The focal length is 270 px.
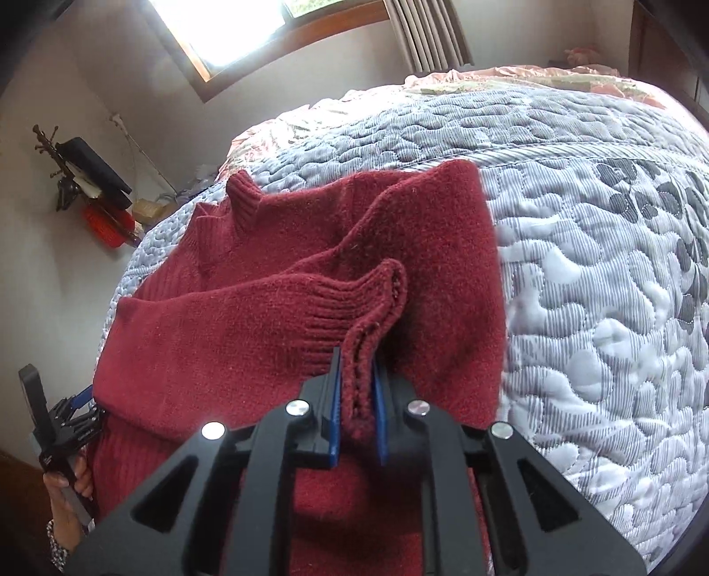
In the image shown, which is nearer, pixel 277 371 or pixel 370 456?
pixel 370 456

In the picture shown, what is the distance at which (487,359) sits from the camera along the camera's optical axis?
102 millimetres

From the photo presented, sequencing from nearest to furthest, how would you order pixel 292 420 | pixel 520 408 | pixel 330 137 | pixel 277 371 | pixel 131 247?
pixel 292 420, pixel 520 408, pixel 277 371, pixel 330 137, pixel 131 247

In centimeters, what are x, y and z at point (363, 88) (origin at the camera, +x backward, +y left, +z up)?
(-129.8, -3.7, 120.3)

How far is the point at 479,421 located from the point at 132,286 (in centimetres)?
53.3

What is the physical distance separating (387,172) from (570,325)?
0.136 metres

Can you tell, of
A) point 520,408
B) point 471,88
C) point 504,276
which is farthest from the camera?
point 471,88

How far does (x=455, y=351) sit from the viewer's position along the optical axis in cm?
10.6

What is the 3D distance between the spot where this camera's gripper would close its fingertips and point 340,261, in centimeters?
6.1

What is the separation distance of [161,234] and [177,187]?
232.7 cm

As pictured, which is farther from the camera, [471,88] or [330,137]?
[471,88]

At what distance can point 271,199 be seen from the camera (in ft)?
0.679

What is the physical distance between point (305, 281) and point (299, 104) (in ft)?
5.851

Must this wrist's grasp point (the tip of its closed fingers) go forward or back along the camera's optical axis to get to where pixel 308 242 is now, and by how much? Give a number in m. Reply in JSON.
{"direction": "forward", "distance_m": 0.055}

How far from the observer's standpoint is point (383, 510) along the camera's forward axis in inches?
3.62

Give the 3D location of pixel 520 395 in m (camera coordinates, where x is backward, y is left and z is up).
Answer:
(-0.099, -0.073, -0.047)

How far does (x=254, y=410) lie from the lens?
0.459 feet

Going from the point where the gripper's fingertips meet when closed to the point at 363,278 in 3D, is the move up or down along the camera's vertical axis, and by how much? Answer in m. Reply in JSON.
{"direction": "up", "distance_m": 0.043}

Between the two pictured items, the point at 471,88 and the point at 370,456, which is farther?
the point at 471,88

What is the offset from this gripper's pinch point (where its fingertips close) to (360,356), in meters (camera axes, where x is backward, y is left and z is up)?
(0.021, 0.000, 0.010)

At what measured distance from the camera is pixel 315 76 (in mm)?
1256

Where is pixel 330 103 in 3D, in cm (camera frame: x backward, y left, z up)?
(-92.0, 11.0, 76.3)

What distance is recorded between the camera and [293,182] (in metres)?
0.227

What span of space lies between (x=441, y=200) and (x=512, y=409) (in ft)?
0.332

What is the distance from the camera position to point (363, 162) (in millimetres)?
194

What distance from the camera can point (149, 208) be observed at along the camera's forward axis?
174.4 cm

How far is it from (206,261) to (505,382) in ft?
0.889
